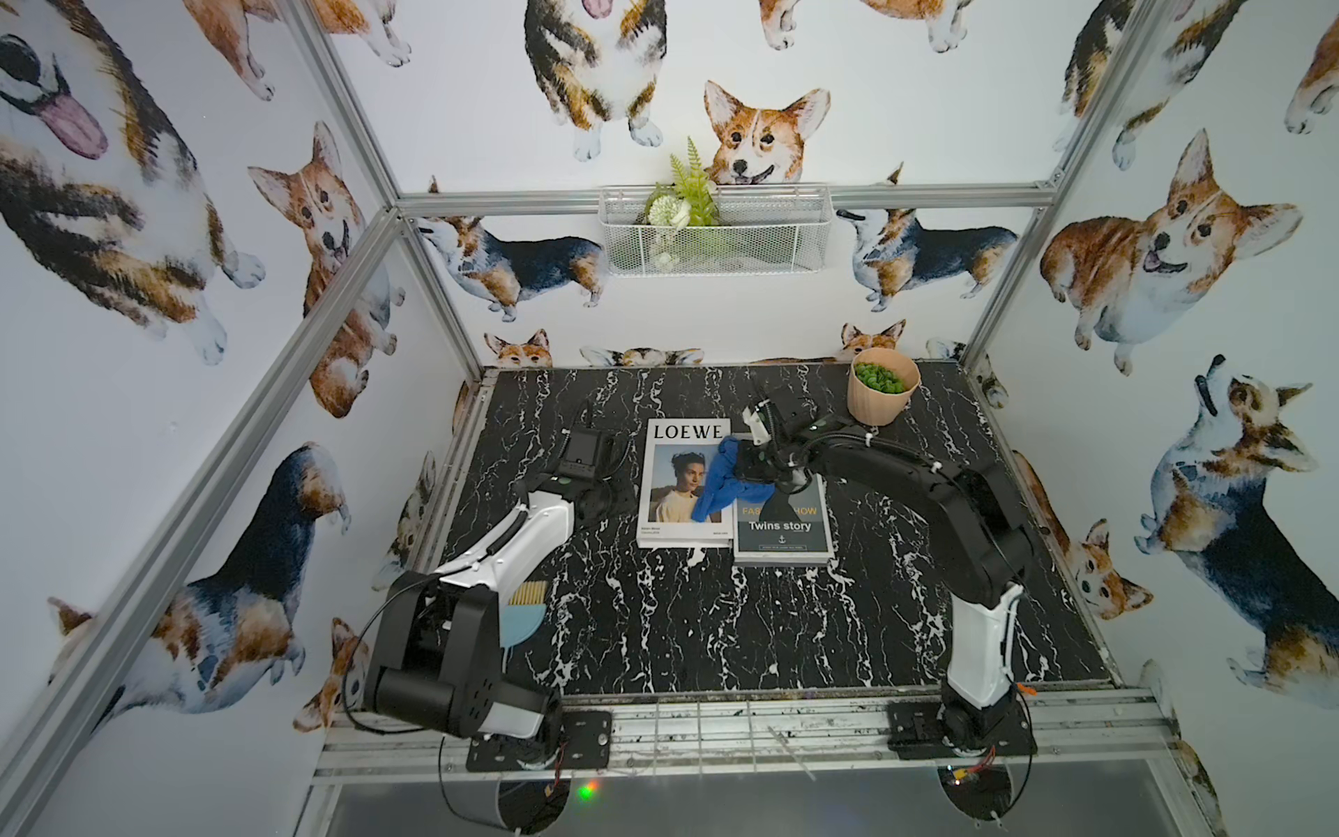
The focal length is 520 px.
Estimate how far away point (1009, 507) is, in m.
0.542
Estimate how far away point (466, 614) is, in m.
0.437
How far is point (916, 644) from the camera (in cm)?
84.0
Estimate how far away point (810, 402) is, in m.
1.174
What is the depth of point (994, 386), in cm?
120.4
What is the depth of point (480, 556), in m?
0.497
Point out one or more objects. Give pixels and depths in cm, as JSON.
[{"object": "beige pot with green plant", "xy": [882, 382], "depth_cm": 105.3}]
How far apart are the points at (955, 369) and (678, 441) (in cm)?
69.4
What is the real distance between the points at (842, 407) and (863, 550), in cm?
33.9
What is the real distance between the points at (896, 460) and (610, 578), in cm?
54.4
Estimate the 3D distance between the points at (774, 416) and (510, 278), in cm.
65.4
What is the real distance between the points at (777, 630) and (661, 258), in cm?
65.6
